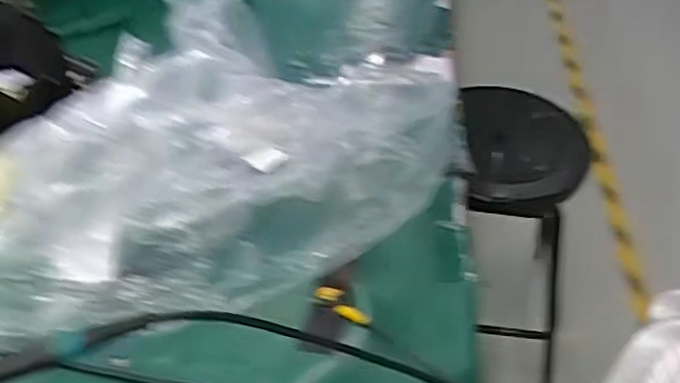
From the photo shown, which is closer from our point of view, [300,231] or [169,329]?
[169,329]

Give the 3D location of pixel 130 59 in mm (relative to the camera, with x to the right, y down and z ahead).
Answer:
(-166, -103, 548)

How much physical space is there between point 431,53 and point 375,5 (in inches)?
5.16

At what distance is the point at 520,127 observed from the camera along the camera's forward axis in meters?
1.175

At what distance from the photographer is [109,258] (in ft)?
1.474

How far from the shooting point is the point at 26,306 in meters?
0.429

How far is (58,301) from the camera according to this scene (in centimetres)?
43.7

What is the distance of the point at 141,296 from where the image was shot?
446mm

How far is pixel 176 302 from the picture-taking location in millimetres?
447

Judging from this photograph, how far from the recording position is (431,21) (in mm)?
791

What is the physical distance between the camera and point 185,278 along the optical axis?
0.450 metres

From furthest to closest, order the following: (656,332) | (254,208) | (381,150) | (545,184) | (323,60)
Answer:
(545,184)
(323,60)
(381,150)
(254,208)
(656,332)

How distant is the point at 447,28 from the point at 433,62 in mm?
103

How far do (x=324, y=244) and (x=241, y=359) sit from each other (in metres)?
0.106

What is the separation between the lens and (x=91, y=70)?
27.38 inches

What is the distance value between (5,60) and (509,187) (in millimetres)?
717

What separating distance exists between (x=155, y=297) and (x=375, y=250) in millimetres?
161

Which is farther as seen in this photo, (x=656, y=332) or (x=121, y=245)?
(x=121, y=245)

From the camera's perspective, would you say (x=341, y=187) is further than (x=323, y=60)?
No

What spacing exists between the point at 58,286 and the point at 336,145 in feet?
0.780

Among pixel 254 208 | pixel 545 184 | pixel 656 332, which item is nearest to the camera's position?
pixel 656 332

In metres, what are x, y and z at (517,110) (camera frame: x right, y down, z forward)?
(0.326, -0.144, 1.211)

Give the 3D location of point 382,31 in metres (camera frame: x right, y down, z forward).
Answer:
(0.049, -0.179, 0.770)
